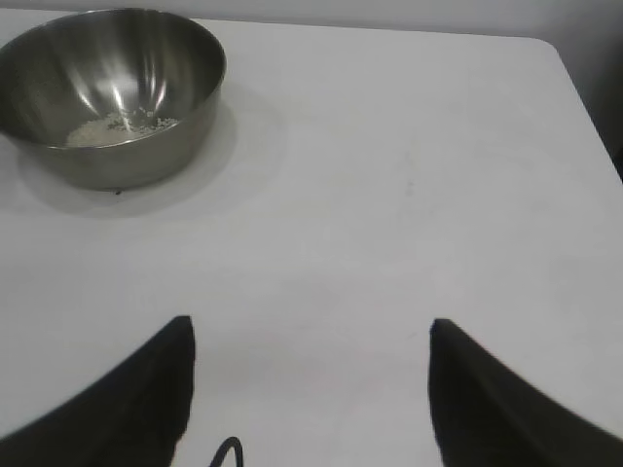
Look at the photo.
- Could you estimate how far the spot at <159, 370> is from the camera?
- 9.5 centimeters
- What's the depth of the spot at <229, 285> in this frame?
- 39.8 centimeters
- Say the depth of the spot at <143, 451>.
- 8.9 centimeters
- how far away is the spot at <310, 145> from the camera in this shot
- 51.6 centimeters
